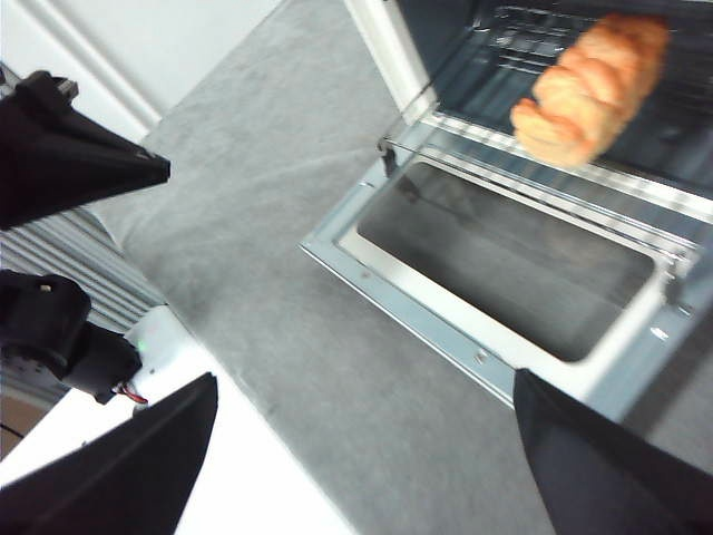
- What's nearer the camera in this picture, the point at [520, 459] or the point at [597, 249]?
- the point at [520, 459]
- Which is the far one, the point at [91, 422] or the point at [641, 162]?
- the point at [91, 422]
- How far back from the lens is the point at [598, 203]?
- 36.4 cm
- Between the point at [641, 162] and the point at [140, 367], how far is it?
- 48.9 cm
